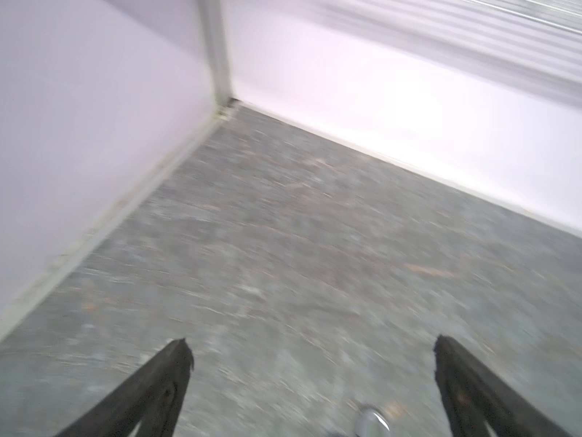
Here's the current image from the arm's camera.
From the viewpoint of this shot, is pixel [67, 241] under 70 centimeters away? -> yes
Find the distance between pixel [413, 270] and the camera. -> ~35.1 centimeters
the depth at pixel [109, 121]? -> ~36.0 centimeters
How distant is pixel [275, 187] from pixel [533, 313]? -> ~41.6 centimeters
